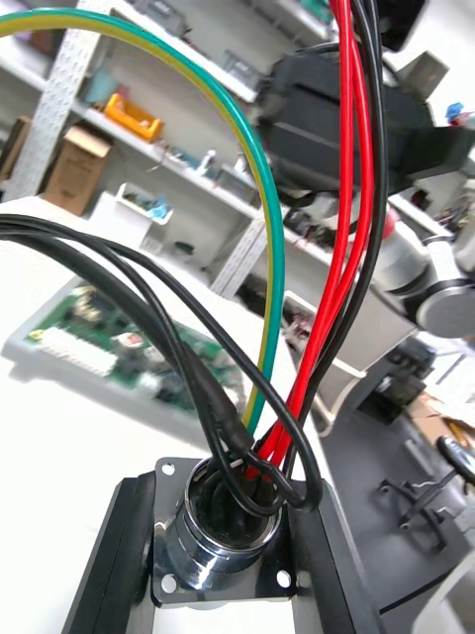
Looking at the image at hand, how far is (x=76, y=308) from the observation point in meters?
0.331

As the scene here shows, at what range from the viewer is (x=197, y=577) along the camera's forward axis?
0.087 m

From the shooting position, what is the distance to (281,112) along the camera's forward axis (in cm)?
24.8

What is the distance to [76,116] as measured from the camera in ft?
7.296

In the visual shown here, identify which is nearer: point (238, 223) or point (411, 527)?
point (411, 527)

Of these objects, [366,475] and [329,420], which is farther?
[366,475]

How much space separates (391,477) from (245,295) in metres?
1.506

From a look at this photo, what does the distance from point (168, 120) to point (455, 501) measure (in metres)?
2.867

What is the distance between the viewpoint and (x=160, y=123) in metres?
2.236

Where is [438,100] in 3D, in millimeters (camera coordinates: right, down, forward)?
(1310, -1378, 2457)

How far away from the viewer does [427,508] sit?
210.6 centimetres

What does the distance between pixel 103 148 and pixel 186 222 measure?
0.709 metres

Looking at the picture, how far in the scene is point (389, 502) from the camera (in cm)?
204.7

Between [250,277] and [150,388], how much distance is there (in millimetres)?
2654

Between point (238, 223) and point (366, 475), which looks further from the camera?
point (238, 223)

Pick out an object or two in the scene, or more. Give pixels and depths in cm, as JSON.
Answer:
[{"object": "socket", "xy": [223, 540], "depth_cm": 8.8}]

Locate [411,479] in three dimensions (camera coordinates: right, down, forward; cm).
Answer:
(109.4, 101.8, 238.1)

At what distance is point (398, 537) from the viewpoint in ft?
6.085
